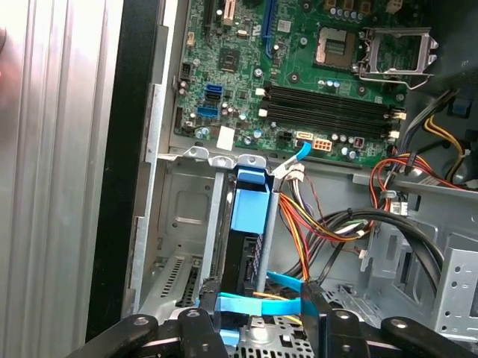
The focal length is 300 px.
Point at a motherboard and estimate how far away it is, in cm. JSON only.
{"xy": [271, 77], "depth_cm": 31.7}
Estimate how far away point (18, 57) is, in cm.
32.3
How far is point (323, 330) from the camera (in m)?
0.105
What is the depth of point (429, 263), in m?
0.232
